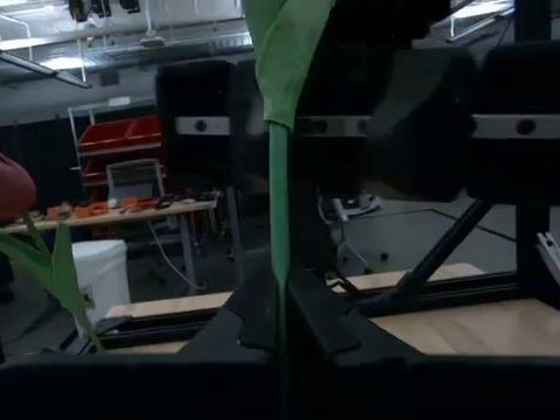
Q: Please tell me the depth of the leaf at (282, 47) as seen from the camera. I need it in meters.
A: 0.106
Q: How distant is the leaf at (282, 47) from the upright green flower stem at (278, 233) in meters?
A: 0.052
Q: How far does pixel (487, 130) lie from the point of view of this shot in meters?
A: 0.152
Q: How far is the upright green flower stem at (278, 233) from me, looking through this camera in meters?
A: 0.100
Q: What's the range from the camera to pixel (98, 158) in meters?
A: 3.450
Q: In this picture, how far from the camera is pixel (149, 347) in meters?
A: 0.586
